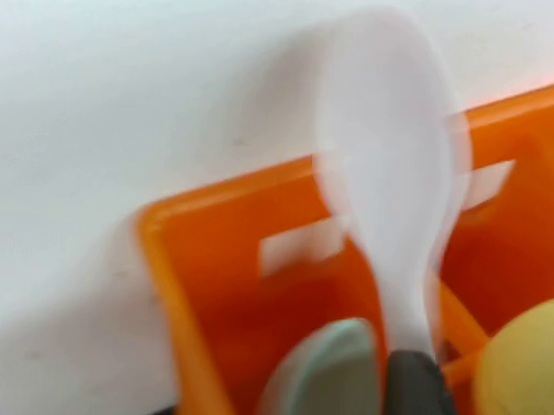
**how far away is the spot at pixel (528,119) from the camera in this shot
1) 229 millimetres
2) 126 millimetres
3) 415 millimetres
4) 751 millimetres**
1

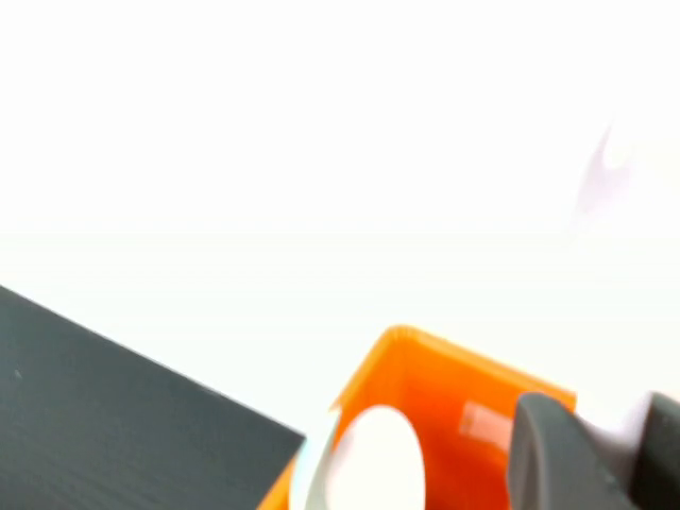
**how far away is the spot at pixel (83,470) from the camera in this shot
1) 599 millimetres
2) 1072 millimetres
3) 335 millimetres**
3

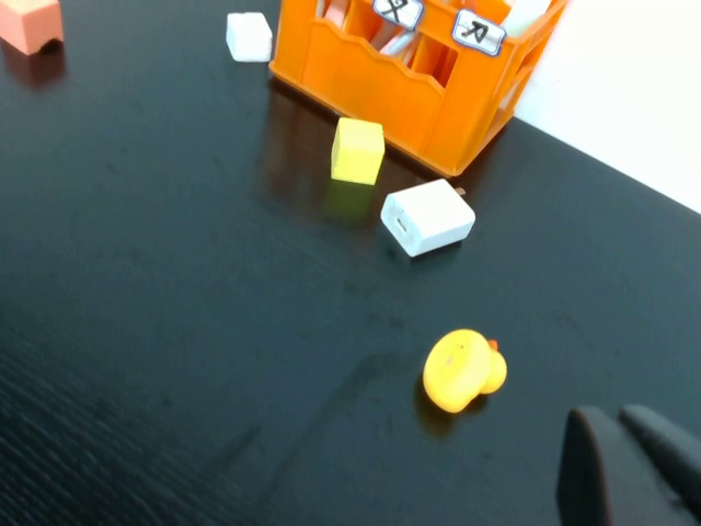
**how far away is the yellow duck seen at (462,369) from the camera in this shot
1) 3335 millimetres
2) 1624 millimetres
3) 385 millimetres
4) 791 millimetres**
3

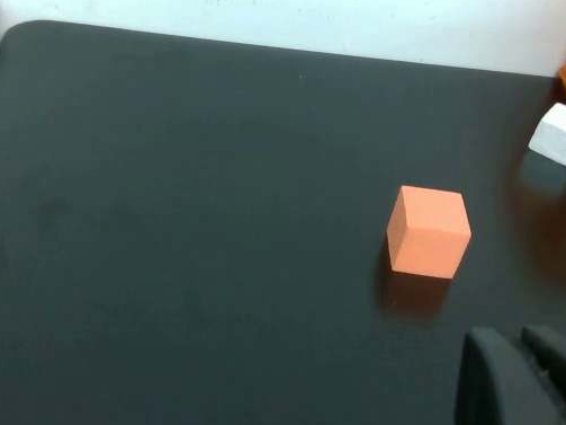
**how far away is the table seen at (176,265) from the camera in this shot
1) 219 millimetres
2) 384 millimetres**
2

